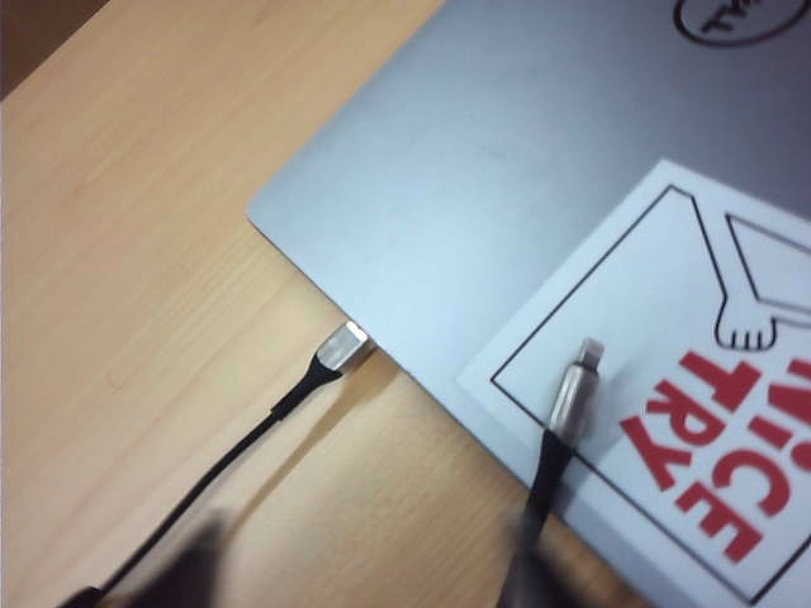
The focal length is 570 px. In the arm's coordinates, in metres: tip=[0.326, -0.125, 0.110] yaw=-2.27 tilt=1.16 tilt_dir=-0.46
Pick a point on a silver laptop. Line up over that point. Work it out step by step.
Silver laptop: at (428, 209)
Spot straight below the gripper: (517, 599)
Error right in the image: about -0.012 m
Error up in the image: about 0.120 m
Image right, in the arm's axes = (cos(yaw), sin(yaw)) = (cos(-2.27), sin(-2.27)) = (-0.644, -0.765)
Image up, in the arm's axes = (-sin(yaw), cos(yaw)) = (0.765, -0.644)
Move = error right * image right + error up * image up = -0.012 * (-0.644, -0.765) + 0.120 * (0.765, -0.644) = (0.100, -0.068) m
New position = tip + move = (0.326, -0.125) + (0.100, -0.068) = (0.426, -0.193) m
Length of the move = sqrt(0.100^2 + (-0.068)^2) = 0.121 m
Lined up before moving (within 0.02 m)? 0.121 >= 0.02, so no
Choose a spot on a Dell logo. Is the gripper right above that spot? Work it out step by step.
Dell logo: at (707, 22)
Spot straight below the gripper: (517, 599)
Error right in the image: about 0.088 m
Error up in the image: about 0.164 m
Image right, in the arm's axes = (cos(yaw), sin(yaw)) = (cos(-2.27), sin(-2.27)) = (-0.644, -0.765)
Image up, in the arm's axes = (-sin(yaw), cos(yaw)) = (0.765, -0.644)
Move = error right * image right + error up * image up = 0.088 * (-0.644, -0.765) + 0.164 * (0.765, -0.644) = (0.069, -0.173) m
New position = tip + move = (0.326, -0.125) + (0.069, -0.173) = (0.395, -0.298) m
Length of the move = sqrt(0.069^2 + (-0.173)^2) = 0.186 m
Lined up (within 0.02 m)? 0.186 >= 0.02, so no
